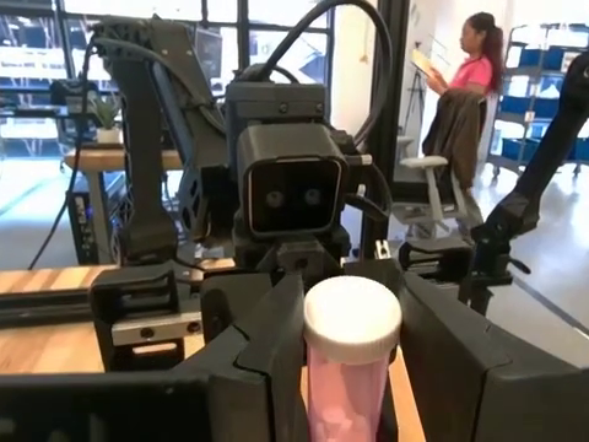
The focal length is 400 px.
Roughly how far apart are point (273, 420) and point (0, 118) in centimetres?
463.4

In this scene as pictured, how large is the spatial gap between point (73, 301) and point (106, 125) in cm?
152.4

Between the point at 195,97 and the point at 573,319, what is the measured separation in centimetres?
251.4

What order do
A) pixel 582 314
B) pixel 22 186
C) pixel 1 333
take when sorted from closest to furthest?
pixel 1 333 < pixel 582 314 < pixel 22 186

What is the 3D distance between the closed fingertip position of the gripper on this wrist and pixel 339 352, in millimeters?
20

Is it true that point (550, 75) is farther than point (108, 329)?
Yes

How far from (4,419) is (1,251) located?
3183mm

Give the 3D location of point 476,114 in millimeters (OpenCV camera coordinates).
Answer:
(1051, -612, 2245)

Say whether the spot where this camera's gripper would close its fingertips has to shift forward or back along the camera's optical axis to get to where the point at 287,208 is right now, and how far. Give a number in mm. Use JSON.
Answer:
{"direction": "forward", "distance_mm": 83}

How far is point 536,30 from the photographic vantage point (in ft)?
14.335

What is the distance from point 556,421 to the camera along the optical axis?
0.044m

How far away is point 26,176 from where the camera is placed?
406.9 centimetres

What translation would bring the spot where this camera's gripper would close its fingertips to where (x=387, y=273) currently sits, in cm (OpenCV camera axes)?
(2.7, 0.3, 6.7)

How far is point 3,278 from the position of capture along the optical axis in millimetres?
722

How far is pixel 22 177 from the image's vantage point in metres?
4.042

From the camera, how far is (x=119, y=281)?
0.558ft

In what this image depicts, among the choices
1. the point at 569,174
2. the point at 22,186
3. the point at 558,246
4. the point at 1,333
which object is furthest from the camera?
the point at 569,174

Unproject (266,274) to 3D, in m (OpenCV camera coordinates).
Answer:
(-0.012, 0.023, 0.174)

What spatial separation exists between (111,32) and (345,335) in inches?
17.06

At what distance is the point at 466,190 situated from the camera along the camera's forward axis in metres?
2.378

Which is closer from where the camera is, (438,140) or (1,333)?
(1,333)

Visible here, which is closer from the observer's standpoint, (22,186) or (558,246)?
(558,246)

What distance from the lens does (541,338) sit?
78.09 inches

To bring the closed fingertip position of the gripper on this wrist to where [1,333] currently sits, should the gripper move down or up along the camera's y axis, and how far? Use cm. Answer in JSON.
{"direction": "down", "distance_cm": 14.1}

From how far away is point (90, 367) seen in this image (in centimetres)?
51.5

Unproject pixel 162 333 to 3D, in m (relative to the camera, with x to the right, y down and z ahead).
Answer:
(-0.059, 0.050, 0.180)

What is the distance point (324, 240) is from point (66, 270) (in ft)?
2.324
